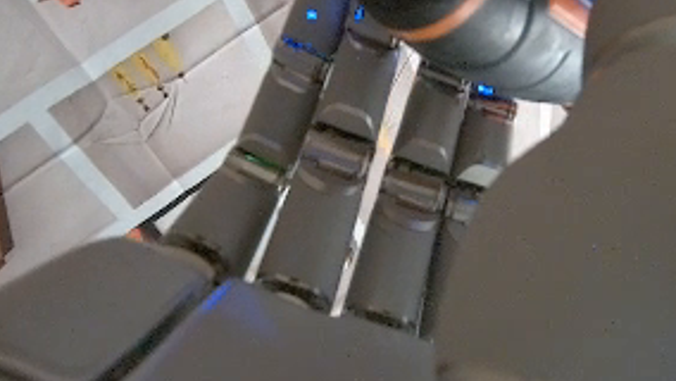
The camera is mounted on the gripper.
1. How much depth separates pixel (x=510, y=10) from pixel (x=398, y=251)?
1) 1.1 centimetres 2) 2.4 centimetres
2
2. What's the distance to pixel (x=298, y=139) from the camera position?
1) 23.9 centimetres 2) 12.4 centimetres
2
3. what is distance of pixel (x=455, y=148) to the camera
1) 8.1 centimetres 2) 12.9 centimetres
2
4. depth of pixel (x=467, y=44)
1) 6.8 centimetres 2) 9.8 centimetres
2
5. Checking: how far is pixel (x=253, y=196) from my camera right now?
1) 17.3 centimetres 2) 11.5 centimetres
2
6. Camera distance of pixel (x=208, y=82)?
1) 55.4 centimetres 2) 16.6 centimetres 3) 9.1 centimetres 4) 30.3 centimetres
1
